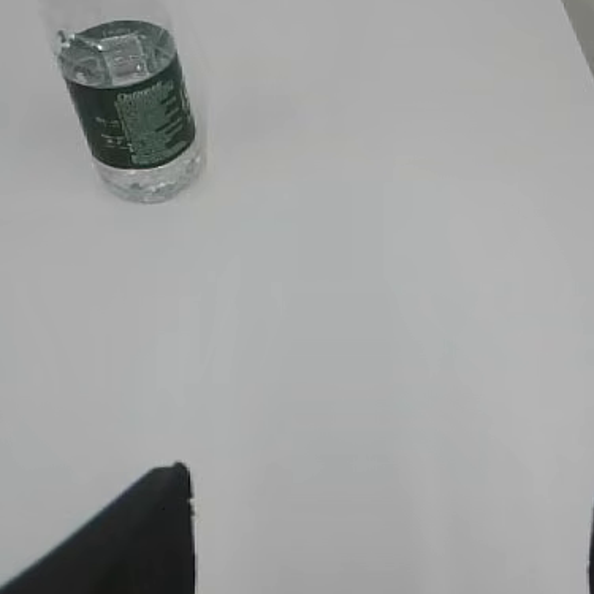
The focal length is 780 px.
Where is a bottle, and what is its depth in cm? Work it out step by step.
Position in the image: (110, 26)
Endpoints: (71, 97), (180, 67)
Span in pixels = √((180 - 71)² + (97 - 67)²) = 113 px
True span ≈ 5.6 cm
Depth = focal length · true span / span in pixels = 780 · 5.6 / 113 = 38.7 cm
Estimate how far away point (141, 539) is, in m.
0.10
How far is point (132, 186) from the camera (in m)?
0.44
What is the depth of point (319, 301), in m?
0.42
